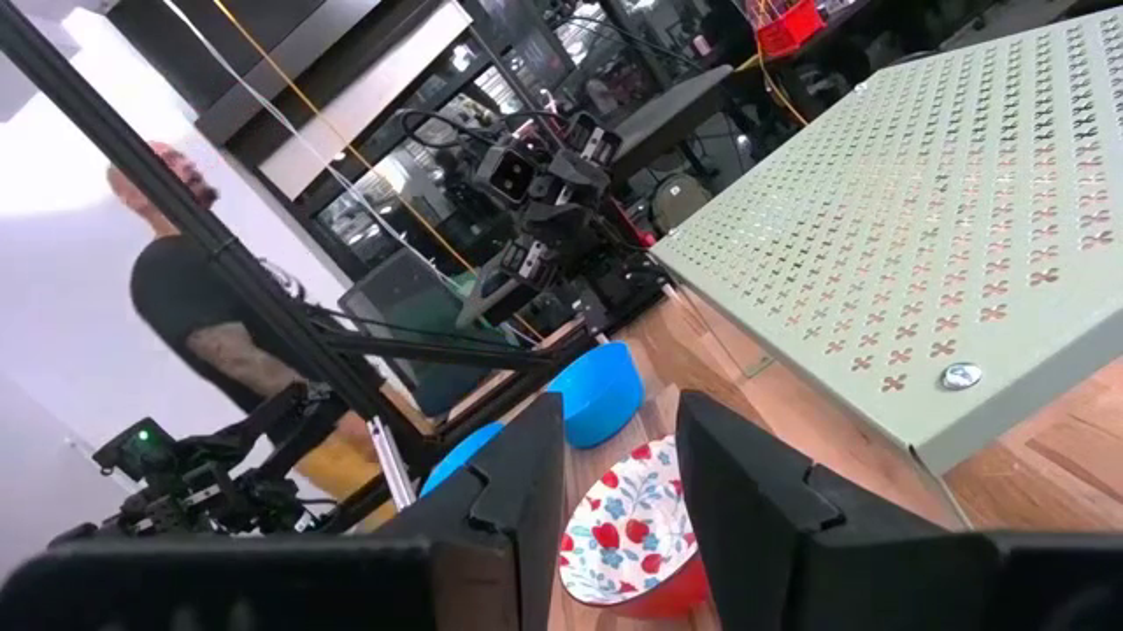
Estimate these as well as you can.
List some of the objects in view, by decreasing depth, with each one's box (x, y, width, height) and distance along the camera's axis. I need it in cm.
- blue bowl: [547, 342, 97, 107]; 53.8 cm
- red strawberry-patterned bowl: [558, 435, 151, 184]; 36.6 cm
- perforated metal shelf: [653, 9, 470, 464]; 19.6 cm

